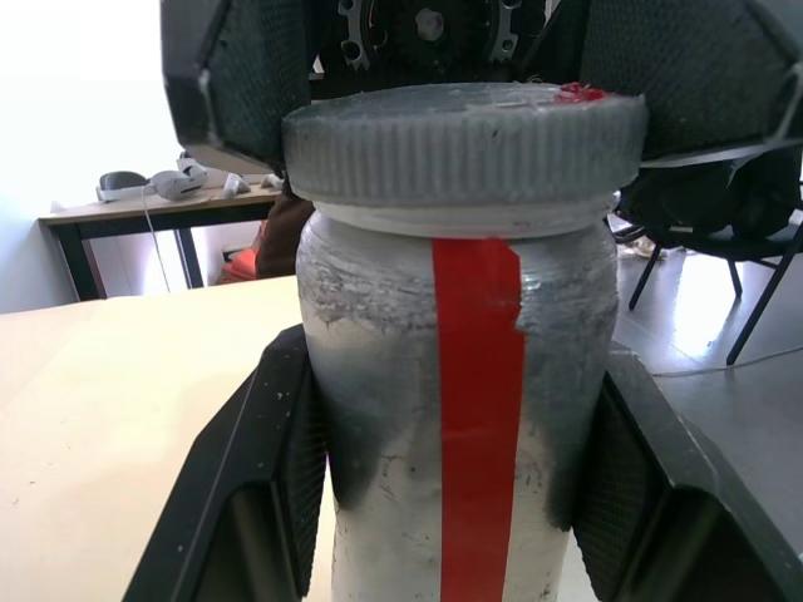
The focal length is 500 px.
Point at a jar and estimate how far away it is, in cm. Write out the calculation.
Pixel: (464, 414)
Edge pixels: (308, 343), (607, 343)
Apparent size = 607 − 308 = 299 px
Actual size ≈ 4.1 cm
Depth = focal length × actual size ÷ apparent size = 500 × 4.1 ÷ 299 = 6.9 cm
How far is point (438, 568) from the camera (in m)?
0.075
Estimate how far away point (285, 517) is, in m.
0.062
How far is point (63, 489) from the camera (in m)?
0.265
